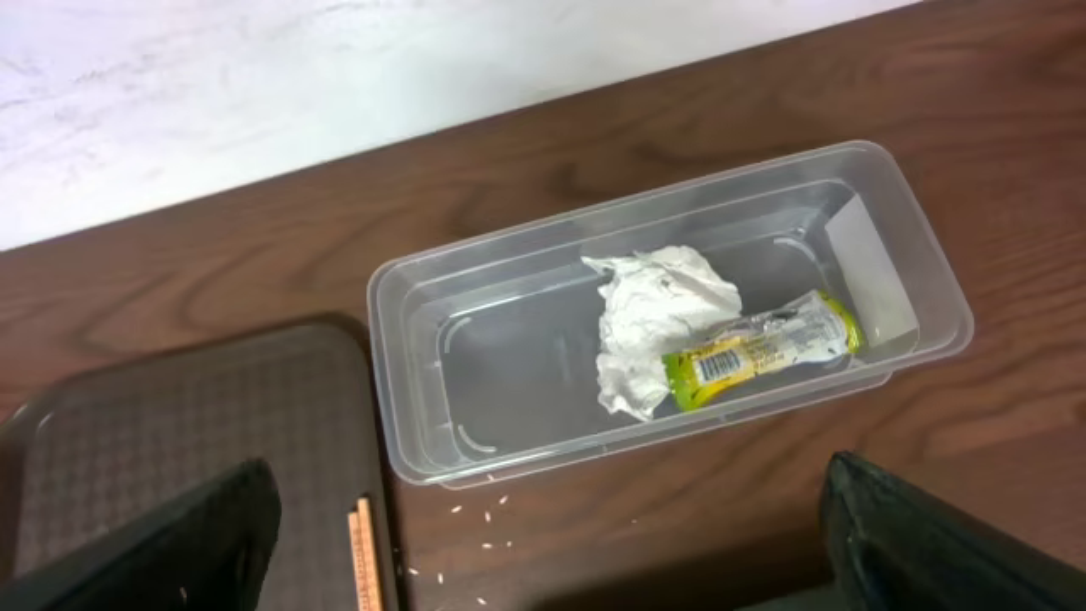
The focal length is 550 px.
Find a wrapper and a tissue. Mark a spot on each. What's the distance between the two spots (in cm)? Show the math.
Wrapper: pixel (757, 347), depth ≈ 35.9 cm
Tissue: pixel (645, 323), depth ≈ 38.2 cm
Difference in the image plane ≈ 7.1 cm
Depth difference = 38.2 − 35.9 = 2.3 cm
Total distance = √(difference in the image plane² + depth difference²) = √(7.1² + 2.3²) = 7.5 cm
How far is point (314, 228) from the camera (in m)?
0.464
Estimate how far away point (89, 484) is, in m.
0.414
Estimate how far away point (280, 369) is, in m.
0.426
